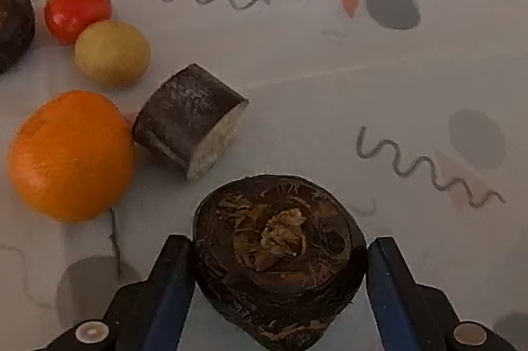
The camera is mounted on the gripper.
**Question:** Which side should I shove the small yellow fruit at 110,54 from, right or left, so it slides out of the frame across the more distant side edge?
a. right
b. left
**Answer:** b. left

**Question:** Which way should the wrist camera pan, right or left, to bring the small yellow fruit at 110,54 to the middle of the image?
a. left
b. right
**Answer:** a. left

